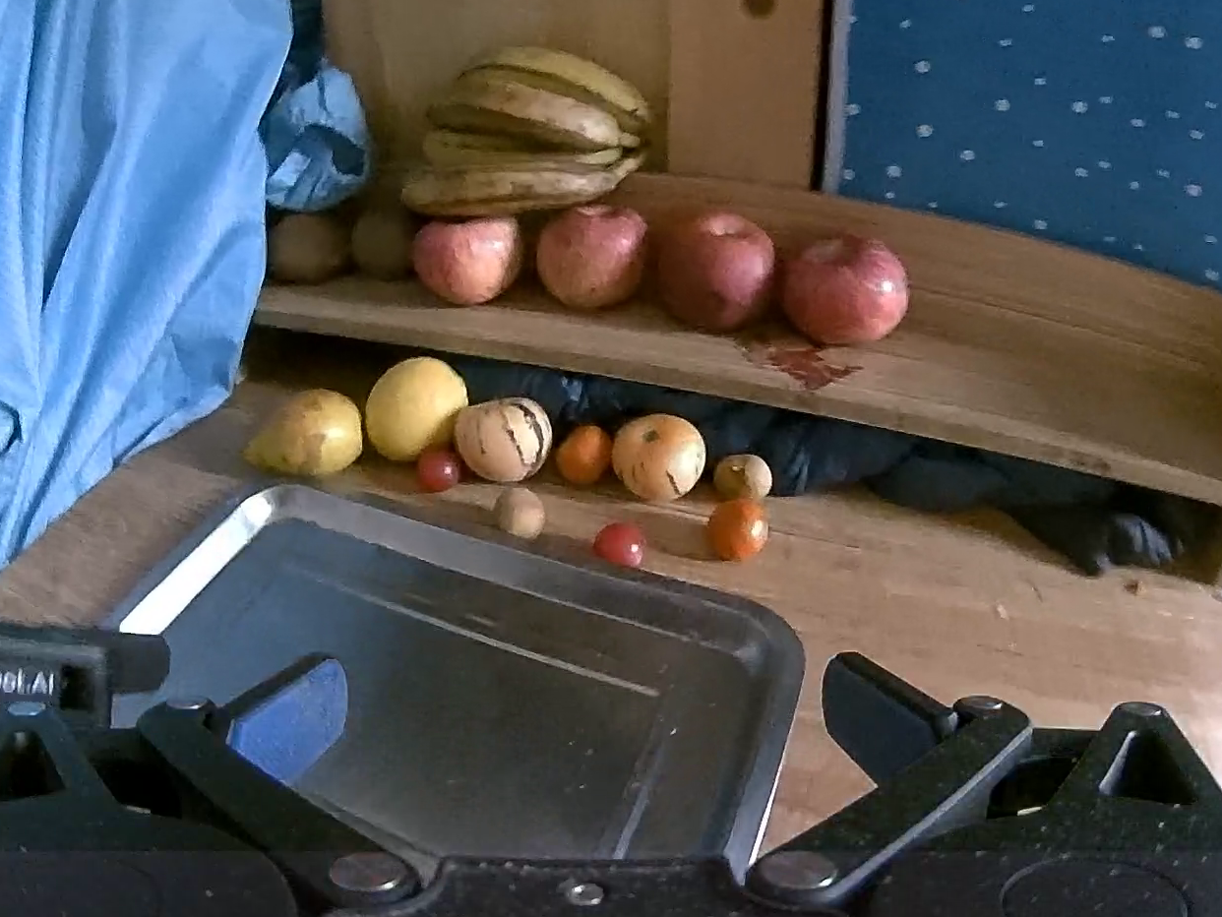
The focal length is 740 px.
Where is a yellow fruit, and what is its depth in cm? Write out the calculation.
Position in the image: (414, 407)
Endpoints: (386, 459), (439, 360)
Apparent size = √((439 − 386)² + (459 − 360)²) = 112 px
Real size ≈ 6.3 cm
Distance = focal length × real size ÷ apparent size = 740 × 6.3 ÷ 112 = 41.6 cm
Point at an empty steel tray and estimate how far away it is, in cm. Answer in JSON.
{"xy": [203, 573], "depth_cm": 34.2}
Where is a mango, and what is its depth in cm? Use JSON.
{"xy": [306, 435], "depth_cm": 37.9}
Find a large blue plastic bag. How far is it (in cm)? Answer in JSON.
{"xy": [35, 150], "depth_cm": 29.3}
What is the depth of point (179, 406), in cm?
45.3
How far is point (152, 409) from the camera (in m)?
0.431
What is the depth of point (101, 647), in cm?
14.9
